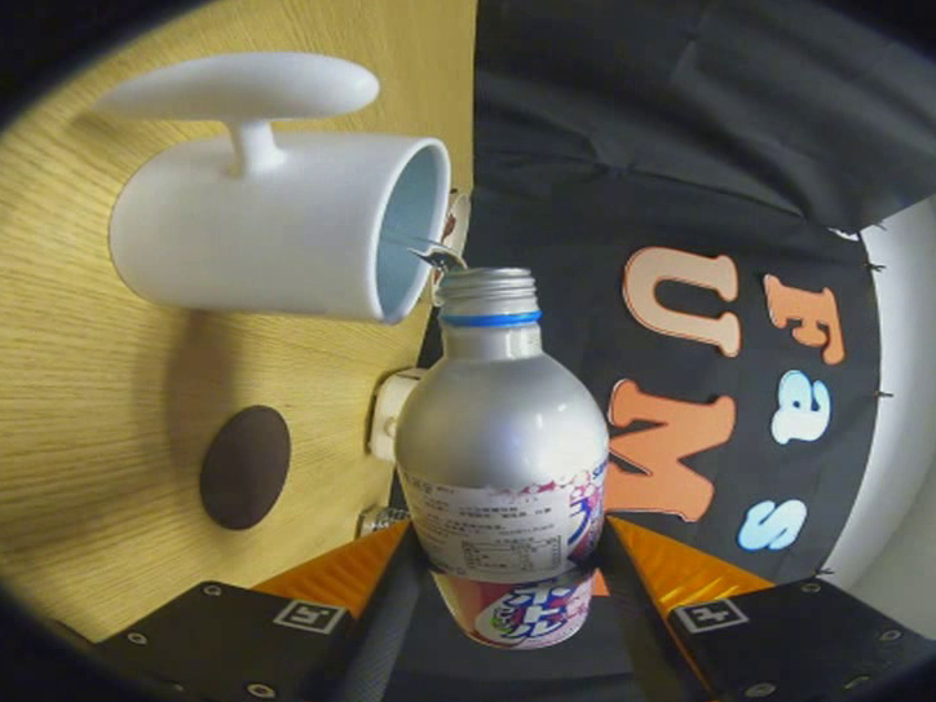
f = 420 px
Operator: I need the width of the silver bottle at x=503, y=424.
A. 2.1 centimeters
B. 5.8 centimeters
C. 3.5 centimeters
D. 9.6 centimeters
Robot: B. 5.8 centimeters
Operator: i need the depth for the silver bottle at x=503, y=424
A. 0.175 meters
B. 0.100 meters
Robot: B. 0.100 meters
